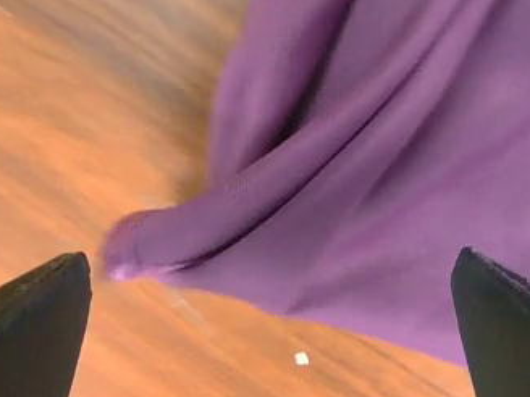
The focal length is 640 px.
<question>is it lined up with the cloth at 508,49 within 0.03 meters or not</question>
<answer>nope</answer>
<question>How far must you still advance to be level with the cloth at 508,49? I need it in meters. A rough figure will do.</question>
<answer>0.03 meters</answer>
